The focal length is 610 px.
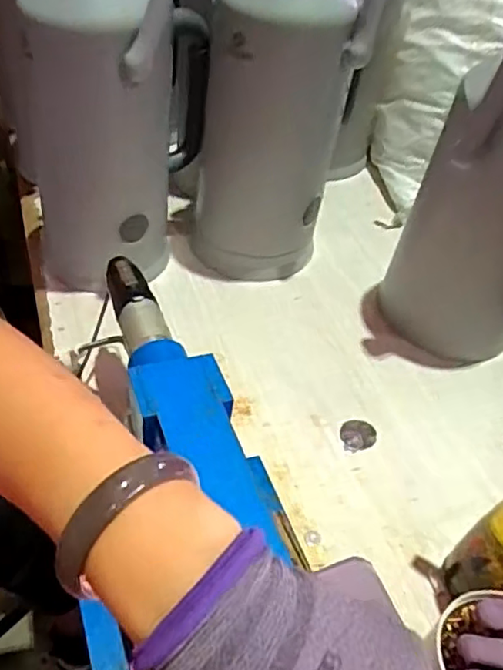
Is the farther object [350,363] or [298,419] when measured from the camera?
[350,363]

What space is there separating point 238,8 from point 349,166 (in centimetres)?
43.8

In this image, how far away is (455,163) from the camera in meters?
0.625

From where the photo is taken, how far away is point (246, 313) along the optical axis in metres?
0.776

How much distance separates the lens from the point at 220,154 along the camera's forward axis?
2.530 ft

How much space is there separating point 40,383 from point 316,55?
51.1 centimetres

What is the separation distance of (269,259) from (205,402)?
39.9cm

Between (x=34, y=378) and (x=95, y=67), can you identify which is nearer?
(x=34, y=378)

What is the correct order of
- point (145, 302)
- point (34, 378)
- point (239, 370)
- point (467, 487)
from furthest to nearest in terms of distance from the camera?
point (239, 370)
point (467, 487)
point (145, 302)
point (34, 378)

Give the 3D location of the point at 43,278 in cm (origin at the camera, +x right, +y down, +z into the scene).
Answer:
(-27.9, -7.4, 79.2)

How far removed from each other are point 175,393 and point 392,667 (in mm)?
282

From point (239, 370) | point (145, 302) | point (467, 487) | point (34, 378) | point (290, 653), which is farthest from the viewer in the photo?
point (239, 370)

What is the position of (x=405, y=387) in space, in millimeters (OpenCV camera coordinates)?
(172, 64, 733)

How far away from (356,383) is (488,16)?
0.550 m

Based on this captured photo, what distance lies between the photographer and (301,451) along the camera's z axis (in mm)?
646

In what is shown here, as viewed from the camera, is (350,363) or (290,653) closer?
(290,653)

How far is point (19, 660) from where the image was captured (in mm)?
1019

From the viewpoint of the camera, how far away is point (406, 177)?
0.983 meters

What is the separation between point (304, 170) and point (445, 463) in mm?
366

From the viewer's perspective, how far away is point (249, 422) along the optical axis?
662 mm

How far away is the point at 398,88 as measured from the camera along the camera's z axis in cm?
96.5

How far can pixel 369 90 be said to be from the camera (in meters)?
0.985

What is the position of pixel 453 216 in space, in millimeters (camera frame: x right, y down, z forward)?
(204, -120, 681)
